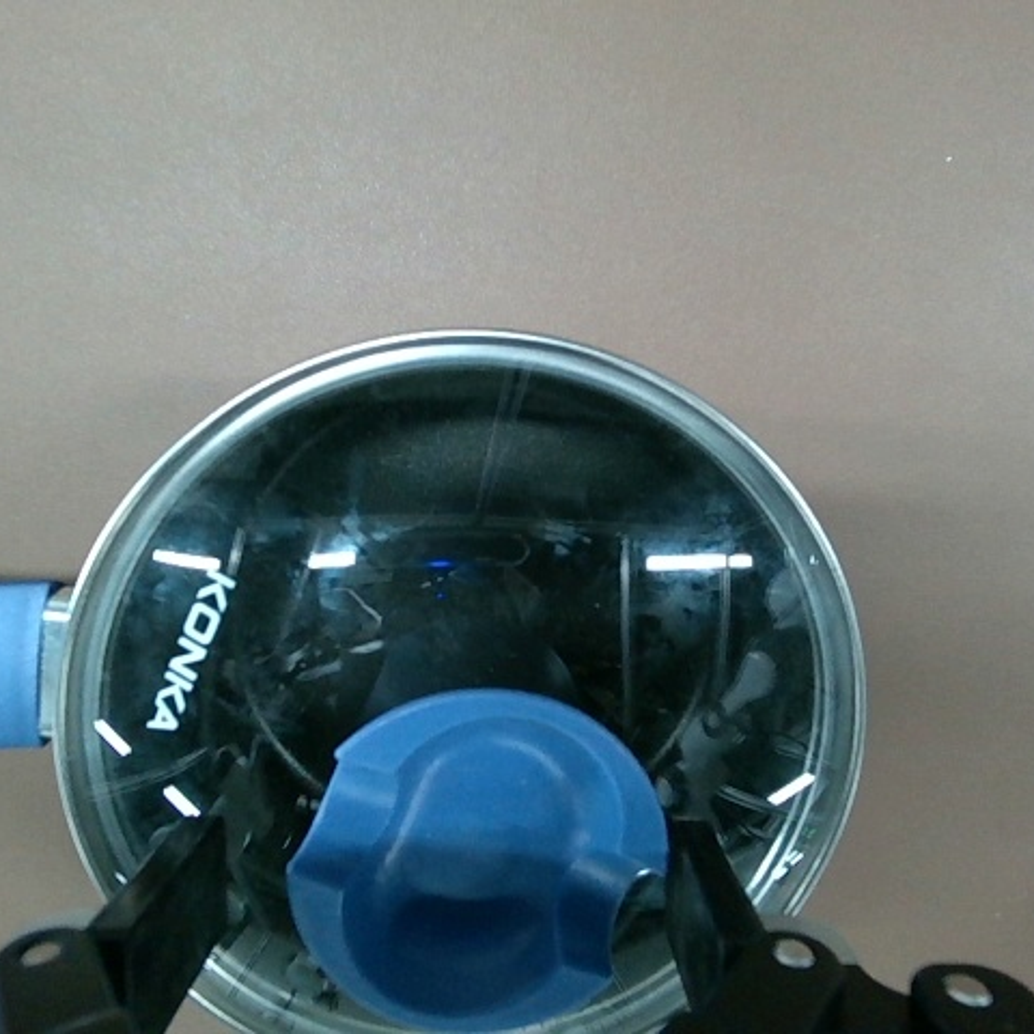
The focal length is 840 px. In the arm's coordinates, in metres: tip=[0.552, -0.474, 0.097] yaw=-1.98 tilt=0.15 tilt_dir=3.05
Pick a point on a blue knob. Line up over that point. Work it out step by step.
Blue knob: at (474, 851)
Where the gripper would land: (447, 842)
Gap right in the image ≈ 0.005 m
Gap up in the image ≈ 0.018 m
Image right, in the arm's axes = (cos(yaw), sin(yaw)) = (cos(-1.98), sin(-1.98)) = (-0.398, -0.917)
Image up, in the arm's axes = (-sin(yaw), cos(yaw)) = (0.917, -0.398)
Move = gap right · image right + gap up · image up = 0.005 · (-0.398, -0.917) + 0.018 · (0.917, -0.398) = (0.015, -0.012) m
Goal = tip + move = (0.552, -0.474) + (0.015, -0.012) = (0.567, -0.486) m
Distance to move = √(0.015² + (-0.012)²) = 0.019 m
Already lined up (within 0.02 m)? 0.019 < 0.02, so yes
